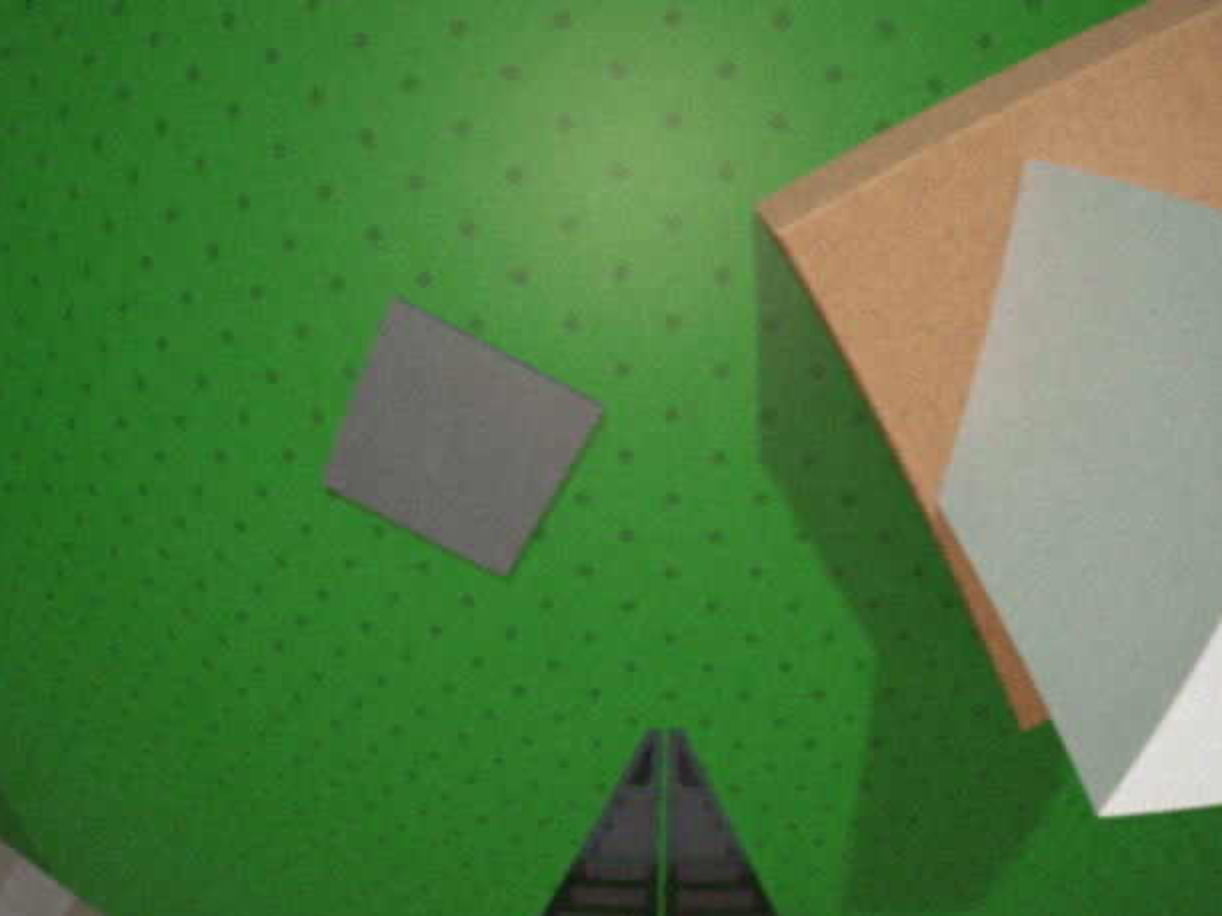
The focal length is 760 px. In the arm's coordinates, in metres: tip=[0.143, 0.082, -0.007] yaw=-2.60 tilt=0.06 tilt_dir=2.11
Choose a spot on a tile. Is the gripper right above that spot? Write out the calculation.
Tile: at (457, 437)
Going straight down, the gripper lands at: (669, 528)
Offset right in the image ≈ -0.052 m
Offset up in the image ≈ 0.026 m
Image right, in the arm's axes = (cos(yaw), sin(yaw)) = (cos(-2.60), sin(-2.60)) = (-0.857, -0.516)
Image up, in the arm's axes = (-sin(yaw), cos(yaw)) = (0.516, -0.857)
Move = offset right · image right + offset up · image up = -0.052 · (-0.857, -0.516) + 0.026 · (0.516, -0.857) = (0.058, 0.005) m
New position = tip + move = (0.143, 0.082) + (0.058, 0.005) = (0.201, 0.087) m
Length of the move = √(0.058² + 0.005²) = 0.058 m
Lined up (within 0.02 m)? 0.058 ≥ 0.02, so no
